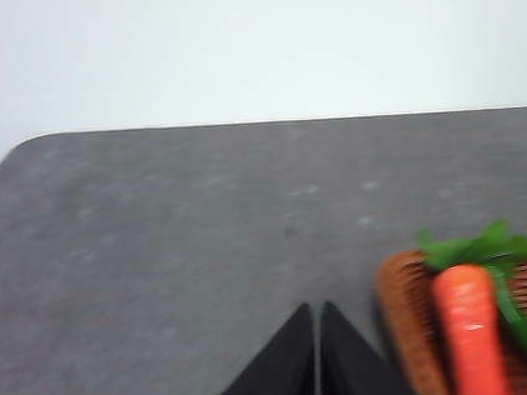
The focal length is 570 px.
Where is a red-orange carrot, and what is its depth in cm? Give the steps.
Pixel: (462, 286)
Edge pixels: (453, 371), (501, 363)
Span in the image = √((501 - 453)² + (371 - 363)²) = 49 px
Real span ≈ 3.0 cm
Depth = focal length · real span / span in the image = 570 · 3.0 / 49 = 34.9 cm
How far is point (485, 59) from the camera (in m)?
0.806
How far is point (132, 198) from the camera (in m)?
0.630
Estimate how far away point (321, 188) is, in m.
0.641
